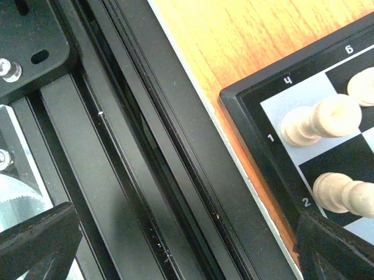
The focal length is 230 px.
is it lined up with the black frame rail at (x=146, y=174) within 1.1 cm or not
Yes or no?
no
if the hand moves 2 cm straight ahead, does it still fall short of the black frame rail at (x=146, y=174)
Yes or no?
yes
